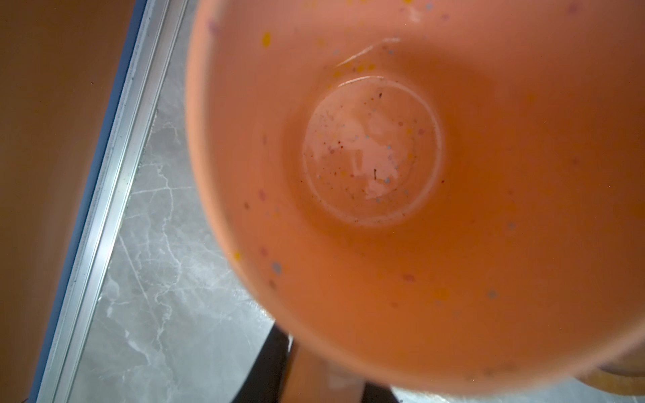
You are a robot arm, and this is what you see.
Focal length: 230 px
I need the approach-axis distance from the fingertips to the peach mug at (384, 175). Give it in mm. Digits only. 49
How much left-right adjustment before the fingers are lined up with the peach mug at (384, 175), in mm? right by 38
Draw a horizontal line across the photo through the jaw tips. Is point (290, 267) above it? yes
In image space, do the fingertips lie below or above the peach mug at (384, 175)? below
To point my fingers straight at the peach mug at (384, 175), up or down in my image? up
